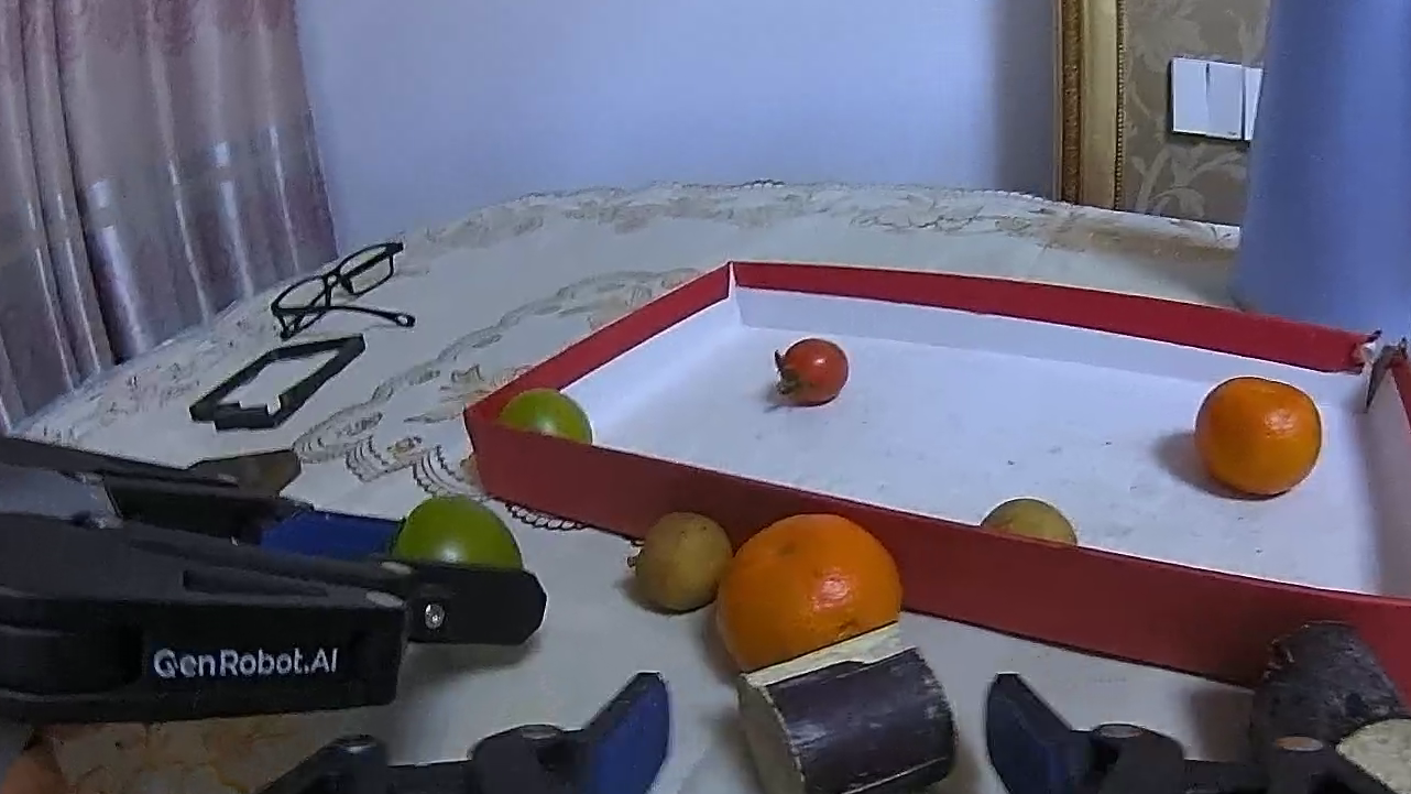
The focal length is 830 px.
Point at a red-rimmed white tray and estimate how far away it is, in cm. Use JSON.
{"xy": [986, 389], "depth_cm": 33.1}
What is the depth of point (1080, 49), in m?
0.789
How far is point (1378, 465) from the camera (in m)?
0.256
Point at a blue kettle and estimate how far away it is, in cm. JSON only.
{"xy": [1371, 219], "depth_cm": 33.2}
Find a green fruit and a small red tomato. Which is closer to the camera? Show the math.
Green fruit: at (448, 528), depth ≈ 18.7 cm
Small red tomato: at (815, 368), depth ≈ 31.5 cm
Compare the depths: 18.7 < 31.5
Closer to the camera: green fruit
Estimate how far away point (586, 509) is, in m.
0.258
